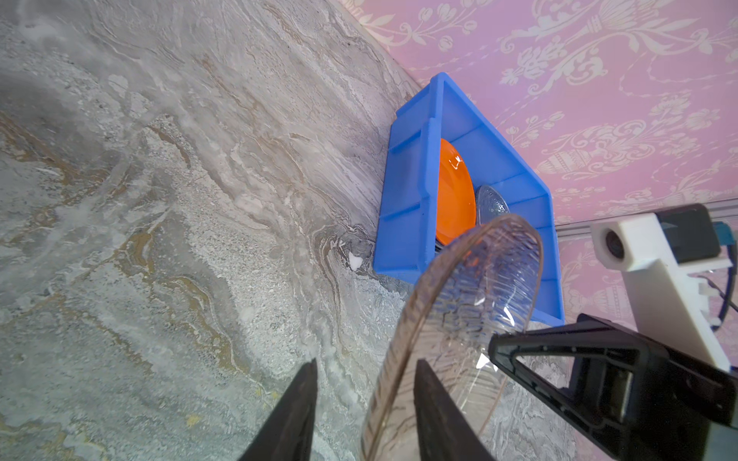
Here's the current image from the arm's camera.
(1) So how far is the spot at pixel 234,344 from the spot at pixel 159,310 in centimetres?
Solution: 5.9
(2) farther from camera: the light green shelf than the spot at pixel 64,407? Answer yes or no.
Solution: Light green shelf not found
(3) How far away does the bin sit from the point where this was shot in centimetres?
Solution: 30.2
